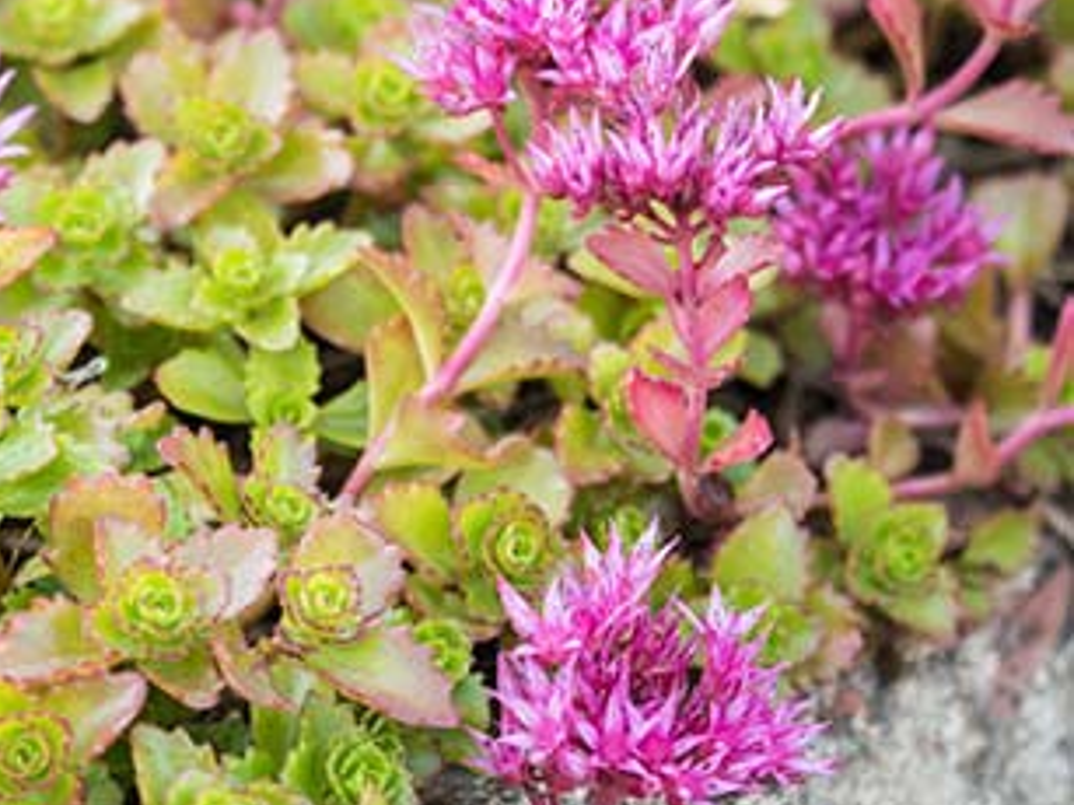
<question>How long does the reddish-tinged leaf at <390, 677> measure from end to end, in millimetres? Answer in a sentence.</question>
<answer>In the real world, the longest dimension of the reddish-tinged leaf at <390, 677> is about 18 millimetres.</answer>
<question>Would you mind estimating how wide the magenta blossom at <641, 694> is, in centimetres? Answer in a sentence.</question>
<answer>To grasp the magenta blossom at <641, 694>, the gripper must open about 3.8 centimetres.</answer>
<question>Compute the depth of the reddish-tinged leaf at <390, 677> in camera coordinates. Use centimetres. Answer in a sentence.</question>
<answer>Along the camera's viewing axis, the reddish-tinged leaf at <390, 677> is 41.2 centimetres out.</answer>
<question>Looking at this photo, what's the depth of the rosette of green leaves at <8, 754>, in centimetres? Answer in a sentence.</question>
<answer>The estimated depth of the rosette of green leaves at <8, 754> from the camera is 39.4 centimetres.</answer>
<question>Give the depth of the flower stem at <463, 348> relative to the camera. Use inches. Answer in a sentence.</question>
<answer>In camera coordinates, the flower stem at <463, 348> has a depth of 17.5 inches.</answer>
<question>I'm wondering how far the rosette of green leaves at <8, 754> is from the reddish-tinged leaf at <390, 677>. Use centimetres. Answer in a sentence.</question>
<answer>The distance from the reddish-tinged leaf at <390, 677> to the rosette of green leaves at <8, 754> is 4.5 centimetres.</answer>
